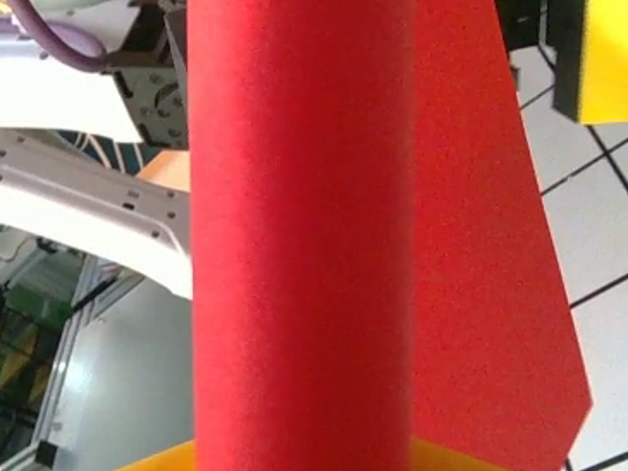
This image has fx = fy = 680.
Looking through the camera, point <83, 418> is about 84.4cm away.
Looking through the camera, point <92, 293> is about 106.1cm away.
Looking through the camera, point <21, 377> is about 306.0cm away.
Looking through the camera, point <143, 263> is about 46.8cm away.
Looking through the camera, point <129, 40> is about 32.4cm away.
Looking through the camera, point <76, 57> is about 30.2cm away.
